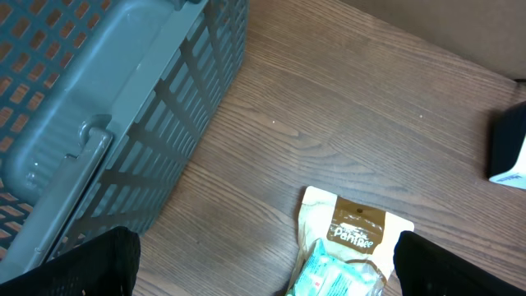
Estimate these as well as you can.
Measured against the blue-grey slatted plastic basket at <119, 68>, the beige snack pouch at <357, 230> falls to the right in the image.
Vertical direction in the photo, the blue-grey slatted plastic basket at <119, 68> to the beige snack pouch at <357, 230>: down.
